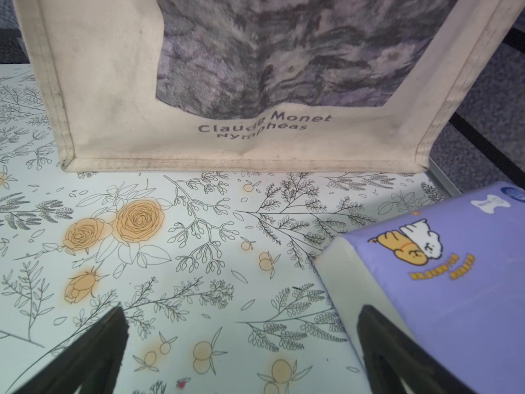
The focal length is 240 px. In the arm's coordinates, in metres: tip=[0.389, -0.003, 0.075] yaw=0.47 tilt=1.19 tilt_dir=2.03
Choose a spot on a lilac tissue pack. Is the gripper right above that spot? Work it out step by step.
Lilac tissue pack: pixel (484, 282)
Going straight down, the gripper lands at: (236, 350)
Offset right in the picture ≈ 0.113 m
Offset up in the picture ≈ 0.015 m
Picture right, in the arm's axes = (cos(yaw), sin(yaw)) = (cos(0.47), sin(0.47)) = (0.892, 0.453)
Picture up, in the arm's axes = (-sin(yaw), cos(yaw)) = (-0.453, 0.892)
Move = offset right × picture right + offset up × picture up = 0.113 × (0.892, 0.453) + 0.015 × (-0.453, 0.892) = (0.094, 0.065) m
Target = tip + move = (0.389, -0.003) + (0.094, 0.065) = (0.483, 0.062) m
Distance to move = √(0.094² + 0.065²) = 0.114 m
Lined up (within 0.02 m)? 0.114 ≥ 0.02, so no
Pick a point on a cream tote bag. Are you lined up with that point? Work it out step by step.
Cream tote bag: pixel (227, 80)
Going straight down, the gripper lands at: (236, 350)
Offset right in the picture ≈ -0.009 m
Offset up in the picture ≈ 0.117 m
Picture right, in the arm's axes = (cos(yaw), sin(yaw)) = (cos(0.47), sin(0.47)) = (0.892, 0.453)
Picture up, in the arm's axes = (-sin(yaw), cos(yaw)) = (-0.453, 0.892)
Move = offset right × picture right + offset up × picture up = -0.009 × (0.892, 0.453) + 0.117 × (-0.453, 0.892) = (-0.061, 0.100) m
Target = tip + move = (0.389, -0.003) + (-0.061, 0.100) = (0.328, 0.097) m
Distance to move = √((-0.061)² + 0.100²) = 0.117 m
Lined up (within 0.02 m)? 0.117 ≥ 0.02, so no
